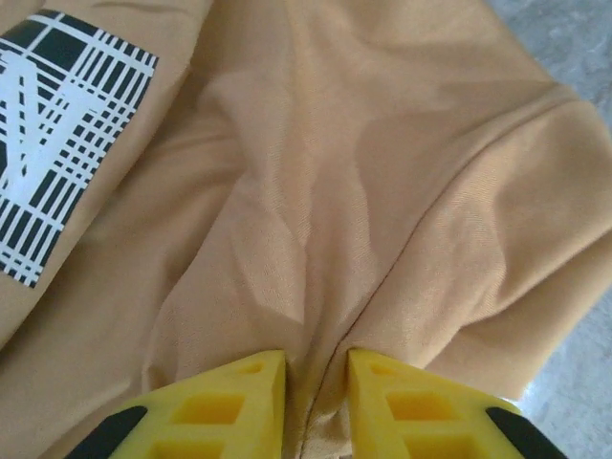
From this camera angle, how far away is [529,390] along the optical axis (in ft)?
0.377

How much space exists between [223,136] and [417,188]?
6.0 cm

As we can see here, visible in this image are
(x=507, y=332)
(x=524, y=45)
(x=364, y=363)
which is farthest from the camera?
(x=524, y=45)

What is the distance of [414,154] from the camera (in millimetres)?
107

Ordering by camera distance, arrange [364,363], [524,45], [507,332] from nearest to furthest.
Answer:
1. [364,363]
2. [507,332]
3. [524,45]

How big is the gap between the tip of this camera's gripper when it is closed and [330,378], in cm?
0.7

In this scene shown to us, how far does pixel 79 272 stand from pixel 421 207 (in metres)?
0.100

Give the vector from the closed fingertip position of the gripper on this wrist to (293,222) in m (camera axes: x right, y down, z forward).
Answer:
(-0.006, -0.037, 0.004)

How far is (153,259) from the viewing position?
0.108m

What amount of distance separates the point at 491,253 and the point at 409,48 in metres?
0.069

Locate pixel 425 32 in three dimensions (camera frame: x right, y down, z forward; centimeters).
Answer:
(3.7, -6.3, 11.9)

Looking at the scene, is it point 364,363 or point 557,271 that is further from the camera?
point 557,271

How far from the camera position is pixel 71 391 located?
0.334 feet

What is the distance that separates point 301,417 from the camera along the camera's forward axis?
87 mm

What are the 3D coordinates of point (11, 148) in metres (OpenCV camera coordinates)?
(-0.086, -0.023, 0.106)

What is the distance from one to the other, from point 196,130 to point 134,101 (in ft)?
0.062

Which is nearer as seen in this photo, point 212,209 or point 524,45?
point 212,209

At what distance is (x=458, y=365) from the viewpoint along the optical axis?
101mm

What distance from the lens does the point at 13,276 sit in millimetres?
104

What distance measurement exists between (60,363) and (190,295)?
47mm

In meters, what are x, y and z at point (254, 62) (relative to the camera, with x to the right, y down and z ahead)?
(-0.017, -0.050, 0.111)

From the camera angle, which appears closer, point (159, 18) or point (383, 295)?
point (383, 295)

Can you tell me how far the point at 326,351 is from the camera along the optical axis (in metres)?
0.087

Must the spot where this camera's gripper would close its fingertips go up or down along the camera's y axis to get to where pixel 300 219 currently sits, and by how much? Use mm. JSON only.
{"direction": "up", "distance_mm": 38}

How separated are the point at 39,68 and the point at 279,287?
0.098 m

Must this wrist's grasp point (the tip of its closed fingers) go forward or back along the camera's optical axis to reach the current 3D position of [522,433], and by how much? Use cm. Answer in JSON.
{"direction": "back", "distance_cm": 3.7}

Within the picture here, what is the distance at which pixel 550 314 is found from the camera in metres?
0.101
